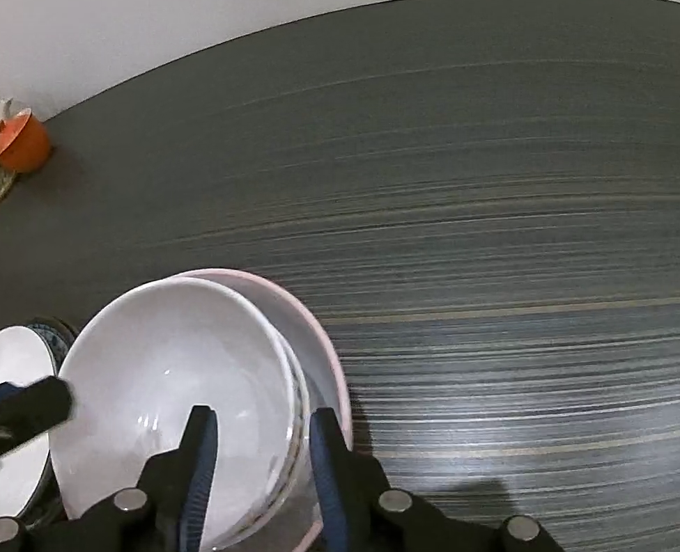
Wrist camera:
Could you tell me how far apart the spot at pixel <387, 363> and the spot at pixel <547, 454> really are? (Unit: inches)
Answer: Straight line: 4.1 inches.
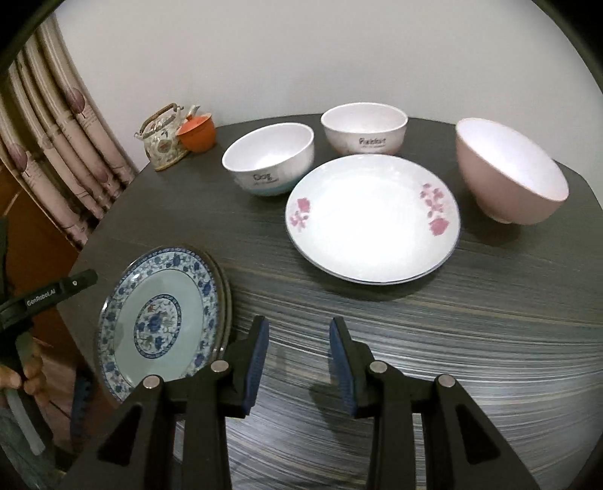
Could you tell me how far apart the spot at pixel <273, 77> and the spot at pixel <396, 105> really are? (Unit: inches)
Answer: Straight line: 10.0 inches.
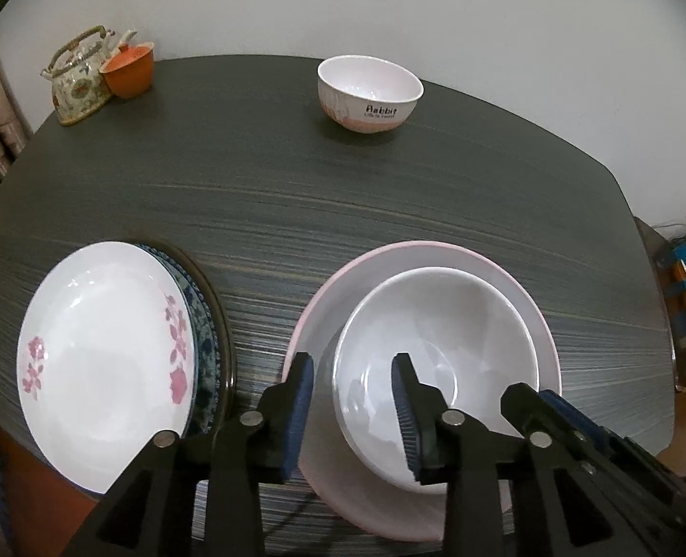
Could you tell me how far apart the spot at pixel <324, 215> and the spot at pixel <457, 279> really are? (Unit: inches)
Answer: Straight line: 5.4 inches.
